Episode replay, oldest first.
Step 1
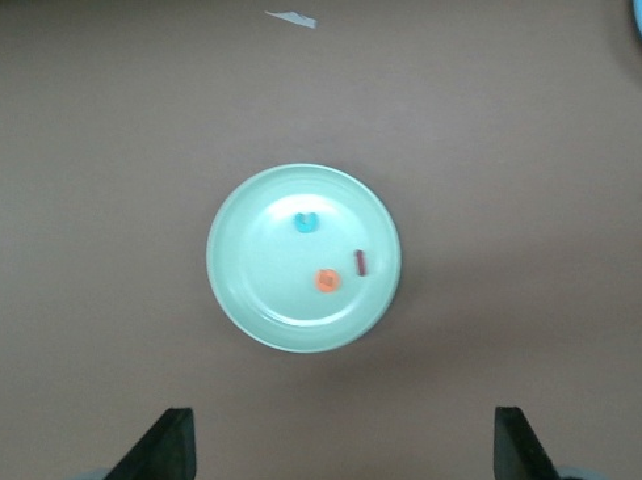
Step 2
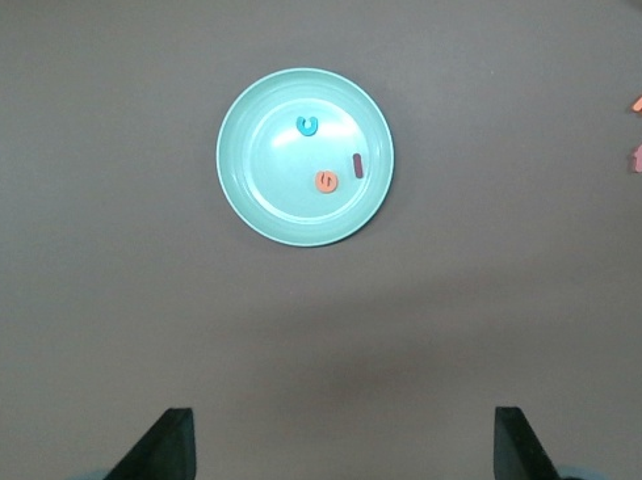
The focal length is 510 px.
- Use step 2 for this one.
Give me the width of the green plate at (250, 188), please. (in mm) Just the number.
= 199
